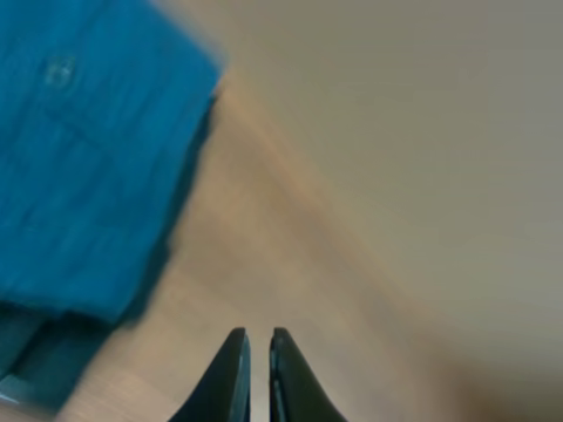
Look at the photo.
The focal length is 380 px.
- Guess how far point x=250, y=315 is from the lens.
- 15.0 in
- I'd like to know the distance between point x=448, y=286 and point x=489, y=70.
- 13.9 in
- How far back from the lens is point x=475, y=382?
- 31.0 in
- Can you tell if point x=489, y=70 is more than 8 in away from the camera?
- Yes
- 11 in — is point x=439, y=92 closer than that to the camera?
- No
